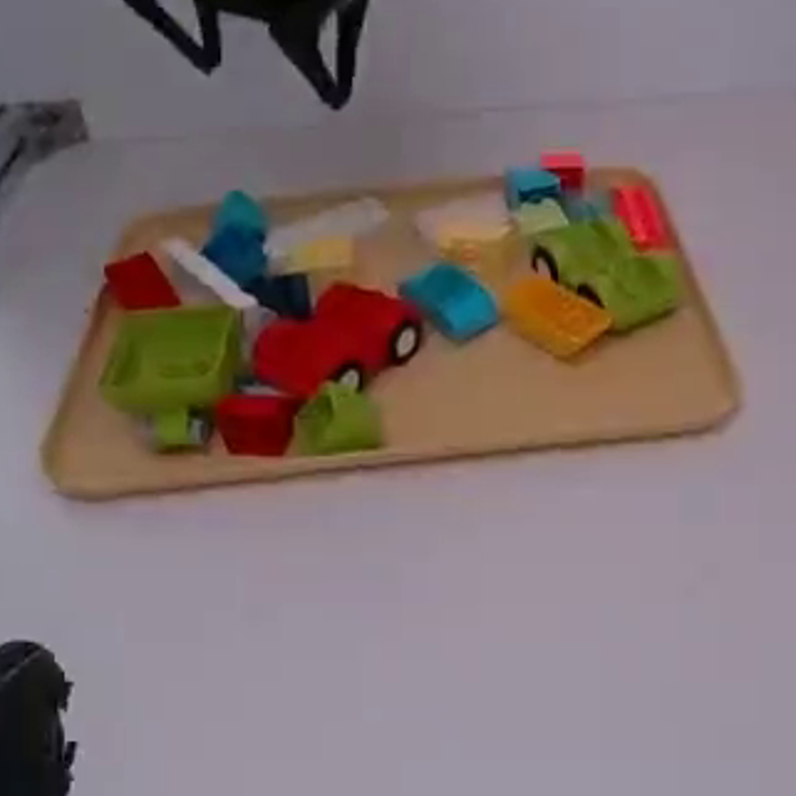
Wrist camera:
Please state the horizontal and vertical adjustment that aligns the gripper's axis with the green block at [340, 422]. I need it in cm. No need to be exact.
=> Left: 10 cm, down: 19 cm.
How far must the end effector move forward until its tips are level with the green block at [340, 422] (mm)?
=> 363 mm.
